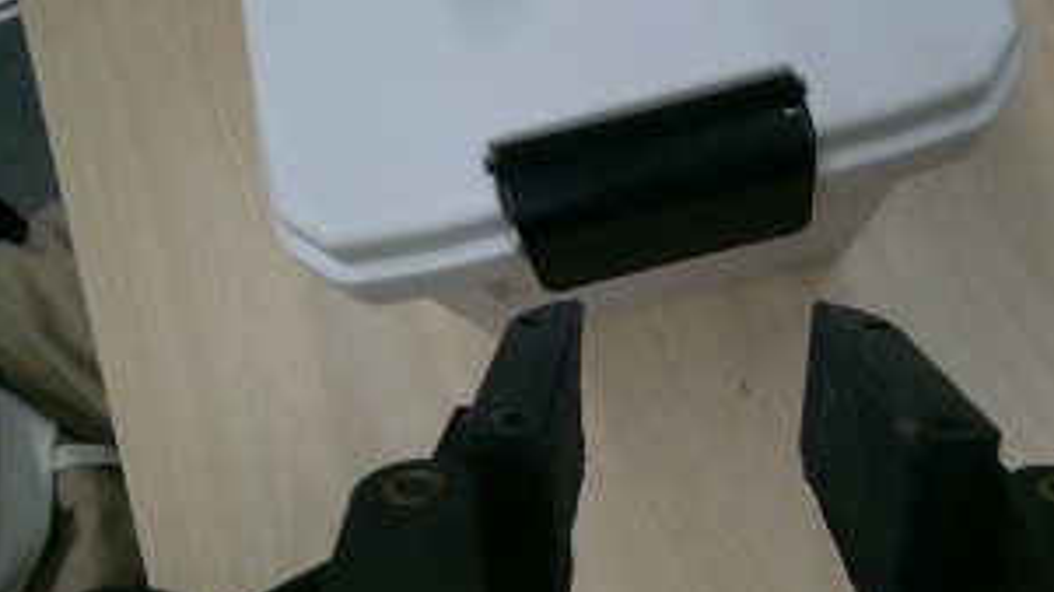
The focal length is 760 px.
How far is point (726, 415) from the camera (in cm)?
29.6
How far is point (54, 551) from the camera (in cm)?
37.9
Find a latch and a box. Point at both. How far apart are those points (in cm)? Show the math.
Latch: at (660, 201), depth ≈ 16.5 cm
Box: at (579, 43), depth ≈ 16.9 cm
Gap across the image ≈ 4.0 cm
Depth gap = 16.9 - 16.5 = 0.4 cm
Distance = √(gap across the image² + depth gap²) = √(4.0² + 0.4²) = 4.0 cm
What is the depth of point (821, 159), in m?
0.171
